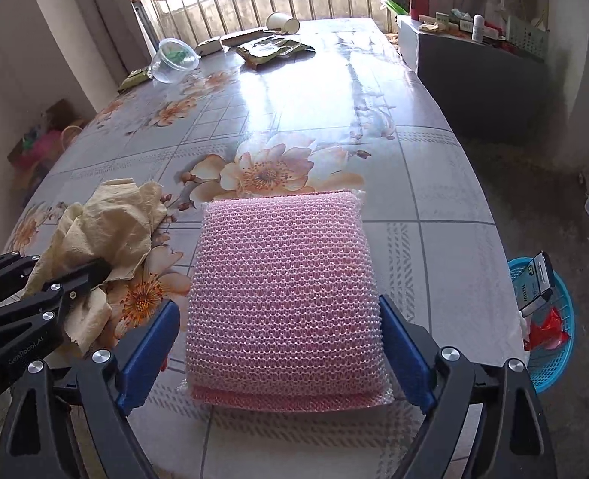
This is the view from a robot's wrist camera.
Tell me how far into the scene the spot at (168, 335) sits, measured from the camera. Roughly 9.3 centimeters.
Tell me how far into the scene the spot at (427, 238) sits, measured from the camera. Roughly 13.5 centimeters.
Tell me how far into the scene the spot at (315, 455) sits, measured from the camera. Roughly 8.7 centimeters.
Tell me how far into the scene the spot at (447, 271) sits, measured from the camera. Roughly 12.2 centimeters.
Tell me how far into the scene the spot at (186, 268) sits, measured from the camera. Roughly 15.3 centimeters.
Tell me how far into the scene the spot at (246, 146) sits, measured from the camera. Roughly 21.1 centimeters.
